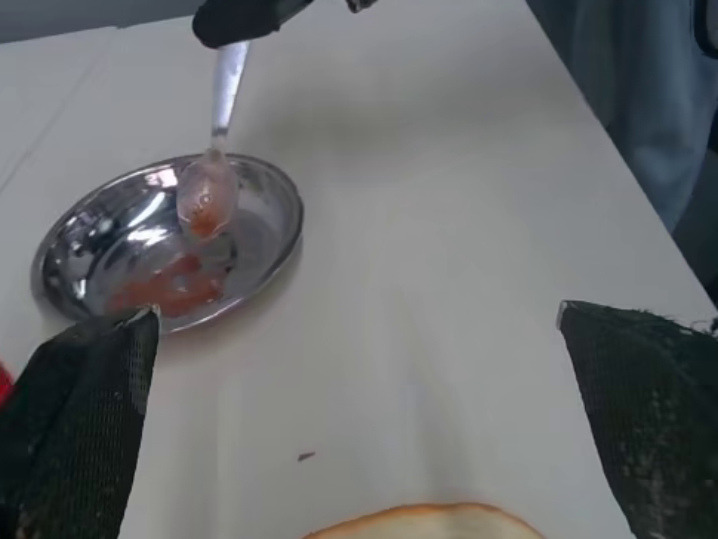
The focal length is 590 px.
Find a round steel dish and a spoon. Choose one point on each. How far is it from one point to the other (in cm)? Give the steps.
Round steel dish: at (116, 252), depth: about 31.5 cm
Spoon: at (209, 185), depth: about 29.5 cm
Offset in the image plane: about 6.4 cm
Depth offset = 31.5 - 29.5 = 2.0 cm
Distance = sqrt(offset in the image plane^2 + depth offset^2) = sqrt(6.4^2 + 2.0^2) = 6.7 cm
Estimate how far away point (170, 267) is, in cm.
30.6
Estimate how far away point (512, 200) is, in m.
0.299
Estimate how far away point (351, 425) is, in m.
0.219
